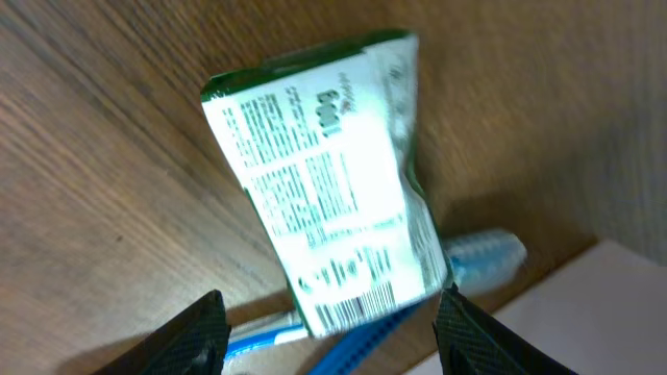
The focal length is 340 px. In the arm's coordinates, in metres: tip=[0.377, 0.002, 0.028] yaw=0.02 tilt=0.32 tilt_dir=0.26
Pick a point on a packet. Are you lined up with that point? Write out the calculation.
Packet: at (328, 178)
Where the gripper would land: (325, 294)
Gap right in the picture ~ 0.002 m
Gap up in the picture ~ 0.036 m
Picture right, in the arm's axes = (cos(yaw), sin(yaw)) = (cos(0.02), sin(0.02)) = (1.000, 0.020)
Picture up, in the arm's axes = (-sin(yaw), cos(yaw)) = (-0.020, 1.000)
Move = gap right * picture right + gap up * picture up = 0.002 * (1.000, 0.020) + 0.036 * (-0.020, 1.000) = (0.001, 0.036) m
Target = tip + move = (0.377, 0.002) + (0.001, 0.036) = (0.378, 0.038) m
Distance to move = sqrt(0.001**2 + 0.036**2) = 0.036 m
Lined up (within 0.02 m)? 0.036 >= 0.02, so no
